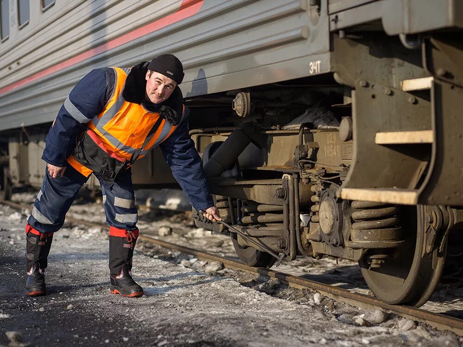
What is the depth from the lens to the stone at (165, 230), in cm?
835.9
